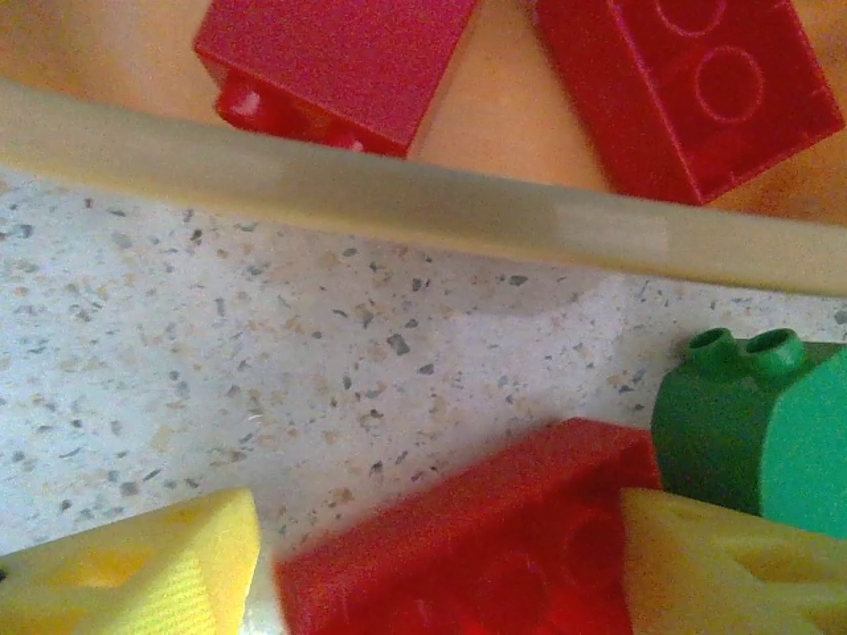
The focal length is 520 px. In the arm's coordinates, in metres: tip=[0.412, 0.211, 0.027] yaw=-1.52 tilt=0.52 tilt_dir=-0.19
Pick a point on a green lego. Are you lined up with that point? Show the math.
Green lego: pixel (761, 429)
Where the gripper would land: (433, 515)
Offset right in the image ≈ 0.052 m
Offset up in the image ≈ 0.016 m
Image right, in the arm's axes = (cos(yaw), sin(yaw)) = (cos(-1.52), sin(-1.52)) = (0.051, -0.999)
Image up, in the arm's axes = (-sin(yaw), cos(yaw)) = (0.999, 0.051)
Move = offset right · image right + offset up · image up = 0.052 · (0.051, -0.999) + 0.016 · (0.999, 0.051) = (0.019, -0.051) m
Target = tip + move = (0.412, 0.211) + (0.019, -0.051) = (0.431, 0.160) m
Length of the move = √(0.019² + (-0.051)²) = 0.054 m
Lined up (within 0.02 m)? 0.054 ≥ 0.02, so no
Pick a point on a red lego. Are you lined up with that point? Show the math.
Red lego: pixel (477, 543)
Where the gripper would land: (433, 515)
Offset right in the image ≈ 0.006 m
Offset up in the image ≈ -0.001 m
Image right, in the arm's axes = (cos(yaw), sin(yaw)) = (cos(-1.52), sin(-1.52)) = (0.051, -0.999)
Image up, in the arm's axes = (-sin(yaw), cos(yaw)) = (0.999, 0.051)
Move = offset right · image right + offset up · image up = 0.006 · (0.051, -0.999) + (-0.001) · (0.999, 0.051) = (-0.001, -0.006) m
Target = tip + move = (0.412, 0.211) + (-0.001, -0.006) = (0.411, 0.205) m
Length of the move = √((-0.001)² + (-0.006)²) = 0.006 m
Lined up (within 0.02 m)? 0.006 < 0.02, so yes
